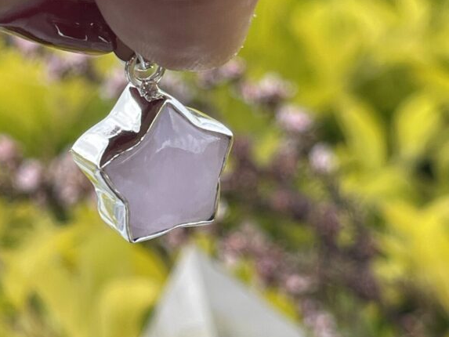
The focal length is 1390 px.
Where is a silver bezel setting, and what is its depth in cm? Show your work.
Position in the image: (132, 136)
Opposite edges: (98, 207), (171, 96)
Apparent size = sqrt((171 - 98)**2 + (207 - 96)**2) = 133 px
True size ~ 1.4 cm
Distance from the camera = focal length * true size / apparent size = 1390 * 1.4 / 133 = 14.6 cm
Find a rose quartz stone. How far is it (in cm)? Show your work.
Position in the image: (169, 175)
Opposite edges: (131, 232), (200, 130)
Apparent size = sqrt((200 - 131)**2 + (232 - 130)**2) = 123 px
True size ~ 1.3 cm
Distance from the camera = focal length * true size / apparent size = 1390 * 1.3 / 123 = 14.7 cm
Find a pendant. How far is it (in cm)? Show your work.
Position in the image: (154, 160)
Opposite edges: (135, 55), (165, 232)
Apparent size = sqrt((165 - 135)**2 + (232 - 55)**2) = 180 px
True size ~ 1.8 cm
Distance from the camera = focal length * true size / apparent size = 1390 * 1.8 / 180 = 13.9 cm
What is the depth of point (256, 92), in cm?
22.6
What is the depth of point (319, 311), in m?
0.225
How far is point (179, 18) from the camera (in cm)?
11.5
